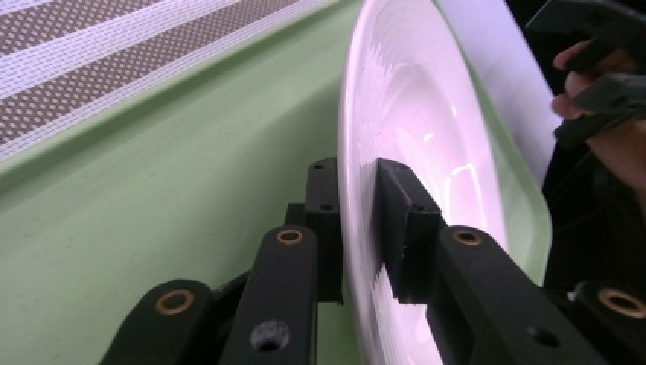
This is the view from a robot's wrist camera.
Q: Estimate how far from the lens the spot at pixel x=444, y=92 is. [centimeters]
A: It's roughly 19.0 cm from the lens.
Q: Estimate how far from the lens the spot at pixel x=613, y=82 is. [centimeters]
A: It's roughly 17.8 cm from the lens.
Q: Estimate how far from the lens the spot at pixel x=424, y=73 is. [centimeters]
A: It's roughly 17.5 cm from the lens.
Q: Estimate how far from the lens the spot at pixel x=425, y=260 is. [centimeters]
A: It's roughly 8.0 cm from the lens.
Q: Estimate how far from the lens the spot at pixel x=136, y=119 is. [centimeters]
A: It's roughly 11.6 cm from the lens.
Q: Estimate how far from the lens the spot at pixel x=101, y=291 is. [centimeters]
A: It's roughly 10.3 cm from the lens.
